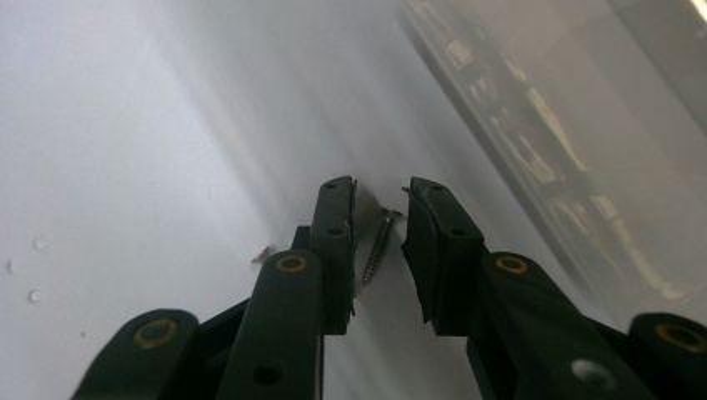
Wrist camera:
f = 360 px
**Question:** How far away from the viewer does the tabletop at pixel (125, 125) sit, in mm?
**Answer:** Approximately 110 millimeters.

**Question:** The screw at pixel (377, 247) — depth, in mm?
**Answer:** I'd estimate 111 millimeters.

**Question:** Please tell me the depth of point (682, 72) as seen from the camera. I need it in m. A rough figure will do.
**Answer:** 0.12 meters or so.

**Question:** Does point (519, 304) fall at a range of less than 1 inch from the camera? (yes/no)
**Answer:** No.

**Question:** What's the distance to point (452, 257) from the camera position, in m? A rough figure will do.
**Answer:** Point (452, 257) sits about 0.07 meters away.

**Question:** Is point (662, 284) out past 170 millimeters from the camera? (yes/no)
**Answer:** No.

